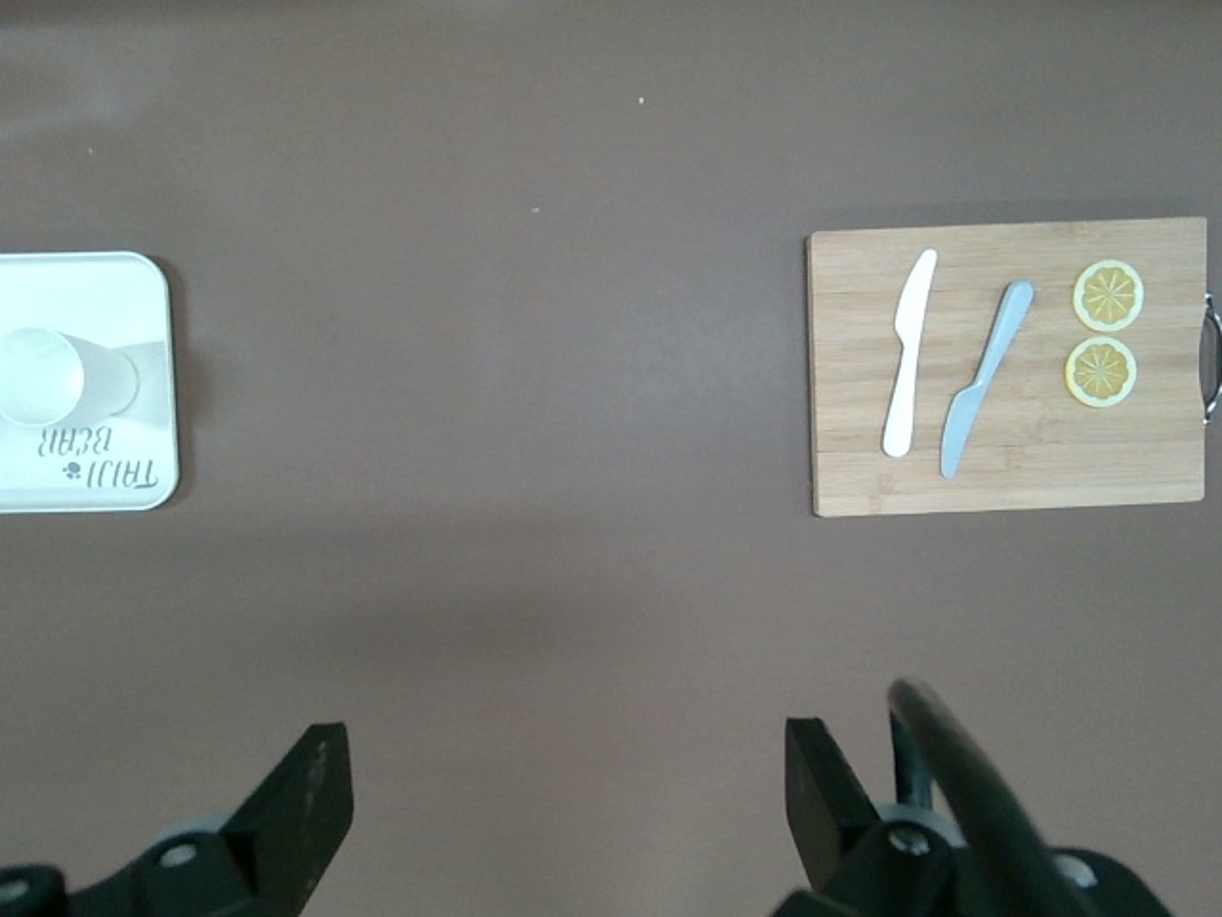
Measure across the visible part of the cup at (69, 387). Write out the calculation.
True size ≈ 6.6 cm
Edge pixels: (69, 337), (69, 423)
Size in pixels = 423 − 337 = 86 px
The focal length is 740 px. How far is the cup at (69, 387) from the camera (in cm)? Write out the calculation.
Distance = focal length × true size / size in pixels = 740 × 6.6 / 86 = 56.8 cm
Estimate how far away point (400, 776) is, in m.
0.655
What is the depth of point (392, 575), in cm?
64.4
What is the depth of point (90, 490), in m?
0.640
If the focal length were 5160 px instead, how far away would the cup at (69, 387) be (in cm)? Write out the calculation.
Distance = focal length × true size / size in pixels = 5160 × 6.6 / 86 = 396.0 cm
